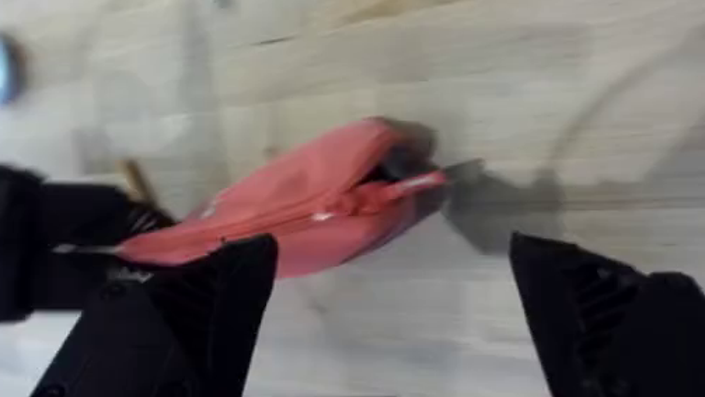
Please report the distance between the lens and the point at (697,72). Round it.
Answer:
Maybe 10 in.
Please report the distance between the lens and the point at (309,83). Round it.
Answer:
Maybe 15 in.
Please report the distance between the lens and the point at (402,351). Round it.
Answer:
Maybe 15 in.
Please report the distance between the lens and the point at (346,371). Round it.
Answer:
Maybe 16 in.
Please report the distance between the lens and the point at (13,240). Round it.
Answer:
Maybe 13 in.
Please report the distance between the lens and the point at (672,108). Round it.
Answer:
Maybe 11 in.
